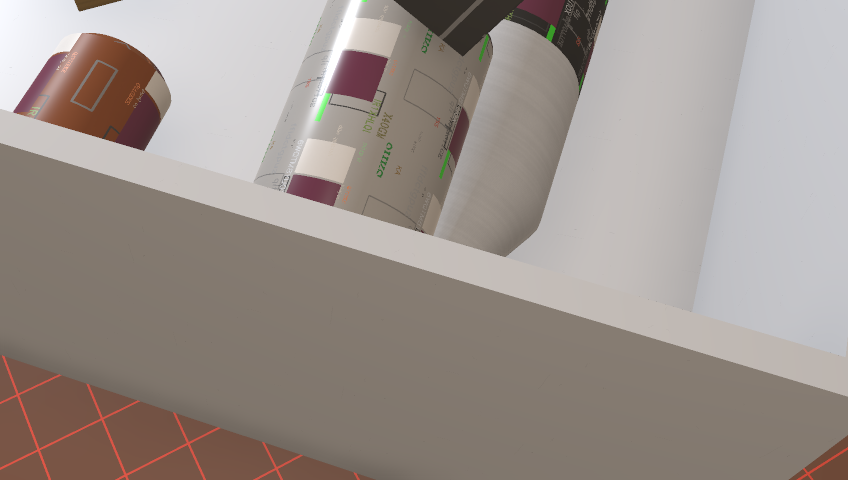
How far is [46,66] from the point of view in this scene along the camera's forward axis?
1.563 ft

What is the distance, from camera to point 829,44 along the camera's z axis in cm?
35.1

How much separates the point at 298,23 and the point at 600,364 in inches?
14.65

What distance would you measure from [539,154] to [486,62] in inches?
2.55

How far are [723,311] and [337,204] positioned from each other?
0.575 ft

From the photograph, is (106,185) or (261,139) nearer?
(106,185)

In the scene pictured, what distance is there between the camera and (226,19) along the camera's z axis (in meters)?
0.57

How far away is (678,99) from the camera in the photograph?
1.794 feet

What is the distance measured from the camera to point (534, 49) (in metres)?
0.45

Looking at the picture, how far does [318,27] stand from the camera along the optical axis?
385 mm

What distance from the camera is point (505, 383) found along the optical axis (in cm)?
29.0

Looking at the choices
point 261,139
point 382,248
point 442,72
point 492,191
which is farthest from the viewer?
point 261,139

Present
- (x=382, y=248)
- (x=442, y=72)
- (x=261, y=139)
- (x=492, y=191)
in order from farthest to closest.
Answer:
(x=261, y=139)
(x=492, y=191)
(x=442, y=72)
(x=382, y=248)

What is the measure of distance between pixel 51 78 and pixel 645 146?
1.035ft

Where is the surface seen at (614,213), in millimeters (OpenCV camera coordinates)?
(102, -14, 508)

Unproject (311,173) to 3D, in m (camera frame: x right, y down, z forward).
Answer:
(-0.041, -0.024, 0.343)

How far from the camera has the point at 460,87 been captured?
14.69 inches

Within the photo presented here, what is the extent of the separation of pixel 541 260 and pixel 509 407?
0.637ft

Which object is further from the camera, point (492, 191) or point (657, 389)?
point (492, 191)

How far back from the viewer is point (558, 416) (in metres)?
0.30

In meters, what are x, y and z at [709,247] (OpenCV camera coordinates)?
(0.146, 0.004, 0.485)

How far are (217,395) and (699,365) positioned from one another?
229mm
